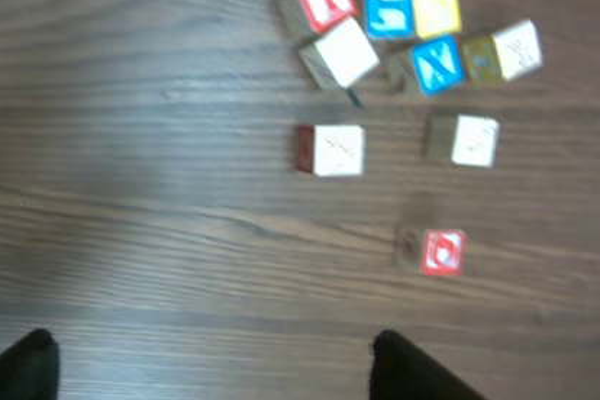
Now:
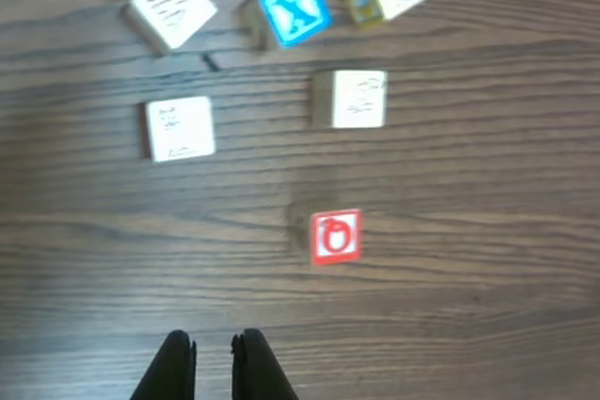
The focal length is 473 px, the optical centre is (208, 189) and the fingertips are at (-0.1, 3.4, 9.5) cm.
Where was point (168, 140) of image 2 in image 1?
[327, 158]
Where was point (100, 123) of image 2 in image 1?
[263, 138]
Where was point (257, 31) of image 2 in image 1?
[395, 77]
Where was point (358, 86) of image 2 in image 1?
[476, 130]
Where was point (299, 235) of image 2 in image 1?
[404, 248]
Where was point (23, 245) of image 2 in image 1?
[187, 232]
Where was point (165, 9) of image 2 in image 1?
[340, 54]
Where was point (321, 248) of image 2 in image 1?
[429, 261]
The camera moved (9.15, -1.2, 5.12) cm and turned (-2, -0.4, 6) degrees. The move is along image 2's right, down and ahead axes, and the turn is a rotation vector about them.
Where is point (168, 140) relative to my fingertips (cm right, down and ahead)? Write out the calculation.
Same point in image 1: (327, 158)
Lens distortion: small
With the camera's turn undone = (327, 158) rotated by (2, 0.4, -6) degrees = (326, 129)
Disparity in x = 326 - 168 = 158 px
Pixels from centre = 326 - 208 = 118 px
Depth = (focal length * move right - pixels from centre * move ahead) / disparity = (473 * 9.15 - 118 * 5.12) / 158 = (4327.95 - 604.16) / 158 = 3723.79 / 158 = 23.6 cm
Right of the camera = (x - centre x) * depth / focal length = (168 - 208) * 23.6 / 473 = -2.0 cm
Down from the camera = (y - centre y) * depth / focal length = (140 - 189) * 23.6 / 473 = -2.4 cm
Offset = (right, down, depth) - fingertips = (-2.0, -2.4, 23.6) - (-0.1, 3.4, 9.5) = (-1.9, -5.8, 14.1) cm
If I closed now, would that point be between the fingertips? no
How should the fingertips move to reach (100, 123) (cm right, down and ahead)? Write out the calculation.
Same point in image 1: (263, 138)
Lens distortion: small
With the camera's turn undone = (263, 138) rotated by (2, 0.4, -6) degrees = (260, 116)
Disparity in x = 260 - 100 = 160 px
Pixels from centre = 260 - 208 = 52 px
Depth = (focal length * move right - pixels from centre * move ahead) / disparity = (473 * 9.15 - 52 * 5.12) / 160 = (4327.95 - 266.24) / 160 = 4061.71 / 160 = 25.4 cm
Right of the camera = (x - centre x) * depth / focal length = (100 - 208) * 25.4 / 473 = -5.8 cm
Down from the camera = (y - centre y) * depth / focal length = (123 - 189) * 25.4 / 473 = -3.5 cm
Offset = (right, down, depth) - fingertips = (-5.8, -3.5, 25.4) - (-0.1, 3.4, 9.5) = (-5.7, -6.9, 15.9) cm
If I closed now, would that point be between the fingertips? no
